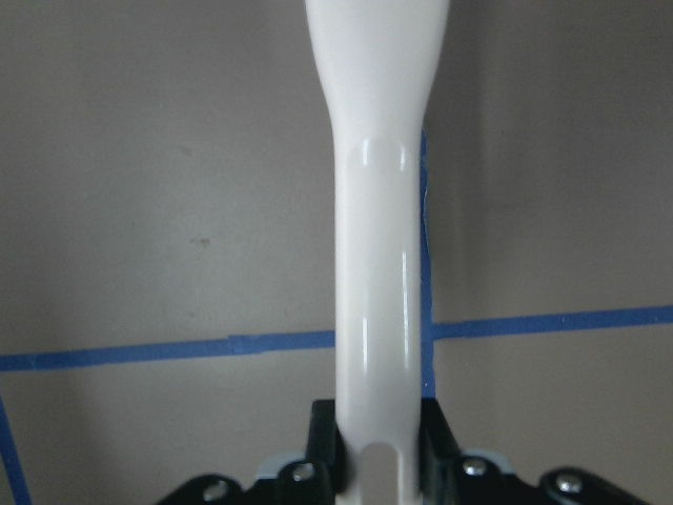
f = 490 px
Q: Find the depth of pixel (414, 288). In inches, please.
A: 5.2 in from the camera.
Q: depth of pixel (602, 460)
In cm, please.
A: About 26.6 cm from the camera.
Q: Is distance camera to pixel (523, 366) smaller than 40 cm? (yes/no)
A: yes
